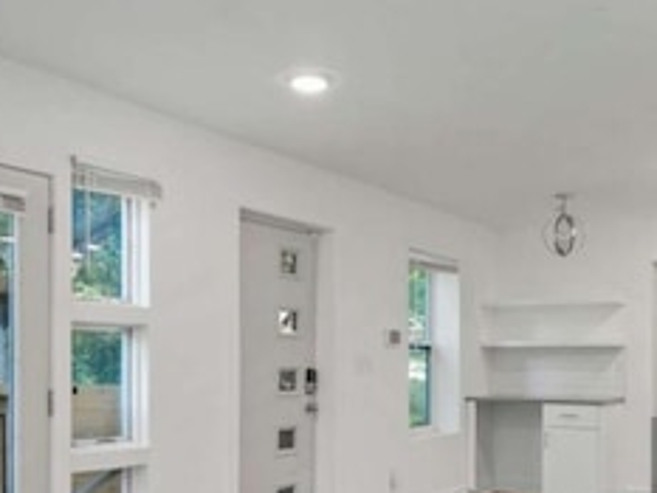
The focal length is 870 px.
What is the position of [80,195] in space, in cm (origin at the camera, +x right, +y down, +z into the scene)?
(-114, -21, 419)

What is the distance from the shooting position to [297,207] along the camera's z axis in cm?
558

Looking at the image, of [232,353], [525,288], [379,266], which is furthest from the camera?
[525,288]

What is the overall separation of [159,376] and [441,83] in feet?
6.50

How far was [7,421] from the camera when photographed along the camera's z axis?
371 cm

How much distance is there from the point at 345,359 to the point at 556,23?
3.03 m

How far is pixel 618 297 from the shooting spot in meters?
7.33

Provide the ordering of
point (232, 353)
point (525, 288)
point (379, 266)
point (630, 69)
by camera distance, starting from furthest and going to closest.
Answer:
point (525, 288) > point (379, 266) > point (232, 353) > point (630, 69)

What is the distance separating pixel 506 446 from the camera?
7782mm

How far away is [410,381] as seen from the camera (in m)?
6.90

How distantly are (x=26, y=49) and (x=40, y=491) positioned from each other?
1856mm

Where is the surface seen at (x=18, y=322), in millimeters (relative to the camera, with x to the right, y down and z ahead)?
(-1315, 341, 3773)

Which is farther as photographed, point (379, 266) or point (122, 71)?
point (379, 266)

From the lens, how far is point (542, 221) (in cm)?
763

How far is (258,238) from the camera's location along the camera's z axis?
545 centimetres

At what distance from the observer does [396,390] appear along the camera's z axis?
21.3 feet

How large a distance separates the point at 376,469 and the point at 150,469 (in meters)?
2.25

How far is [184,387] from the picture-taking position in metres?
4.59

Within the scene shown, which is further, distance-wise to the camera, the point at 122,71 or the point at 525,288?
the point at 525,288

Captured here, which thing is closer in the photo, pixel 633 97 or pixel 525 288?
pixel 633 97

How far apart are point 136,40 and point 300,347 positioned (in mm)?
2584

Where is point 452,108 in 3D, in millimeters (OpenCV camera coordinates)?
(628, -664, 4527)

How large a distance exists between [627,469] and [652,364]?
35.7 inches
